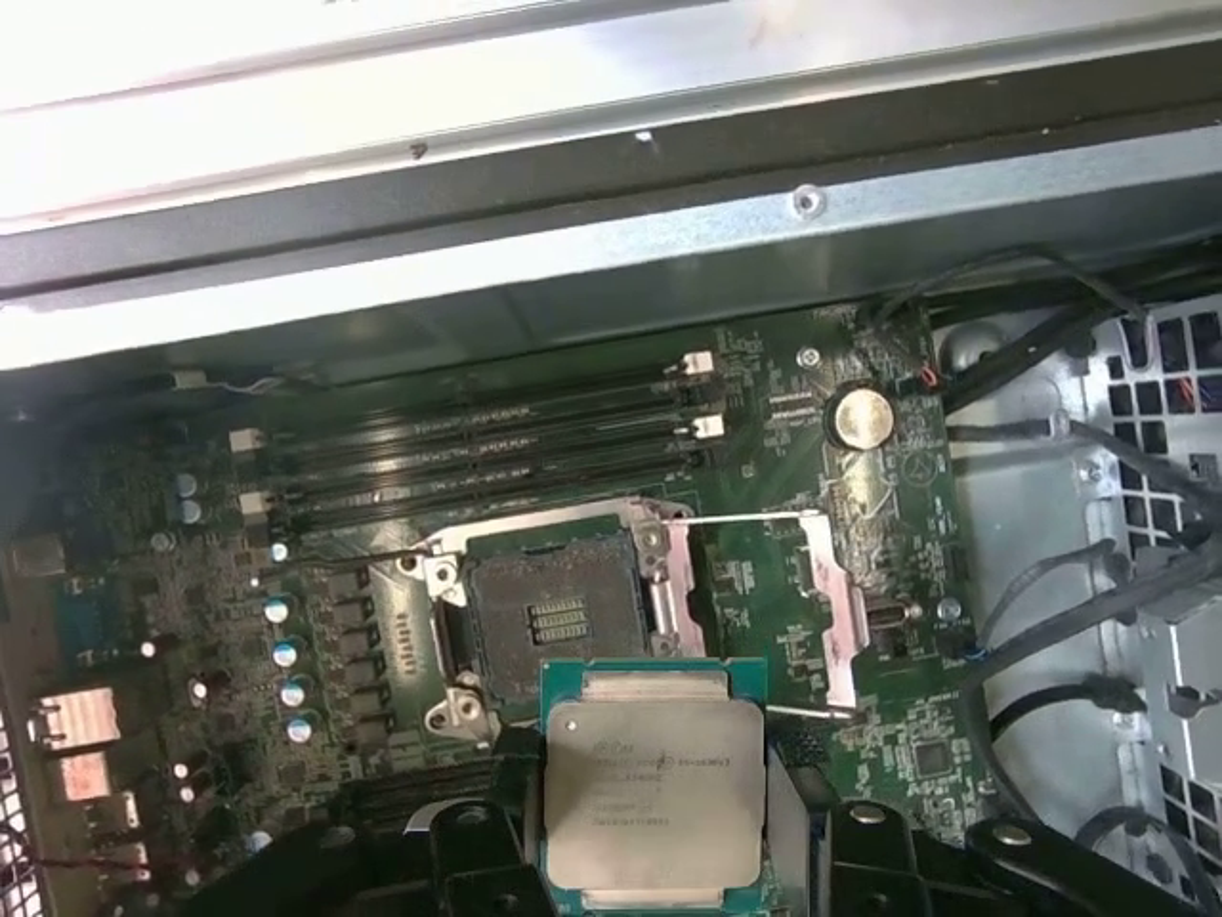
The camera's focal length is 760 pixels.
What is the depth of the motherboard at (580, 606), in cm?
25.7
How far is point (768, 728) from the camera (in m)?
0.143
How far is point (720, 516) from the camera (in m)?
0.263
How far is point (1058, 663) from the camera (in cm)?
28.1
